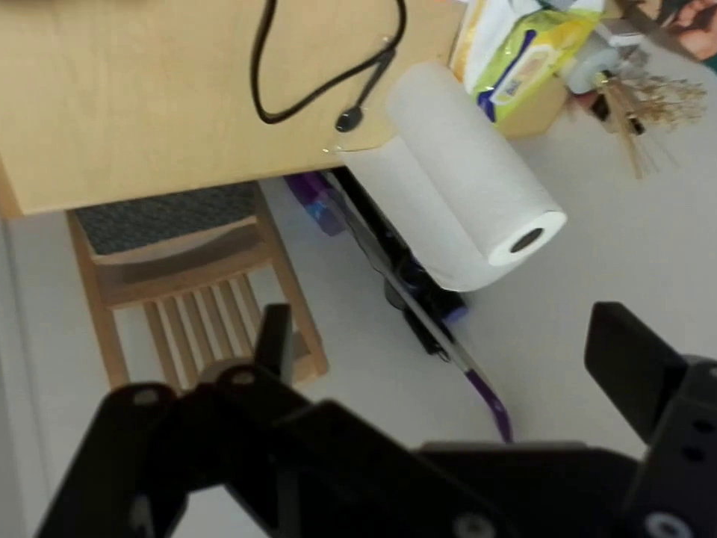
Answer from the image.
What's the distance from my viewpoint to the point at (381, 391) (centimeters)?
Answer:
137.0 cm.
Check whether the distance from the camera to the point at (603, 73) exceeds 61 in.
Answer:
No.
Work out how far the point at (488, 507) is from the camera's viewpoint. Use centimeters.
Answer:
7.3 cm.
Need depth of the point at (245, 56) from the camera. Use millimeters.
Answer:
616 mm.
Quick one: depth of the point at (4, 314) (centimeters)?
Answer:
125.9 cm.
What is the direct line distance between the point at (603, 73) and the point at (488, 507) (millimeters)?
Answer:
867 mm.
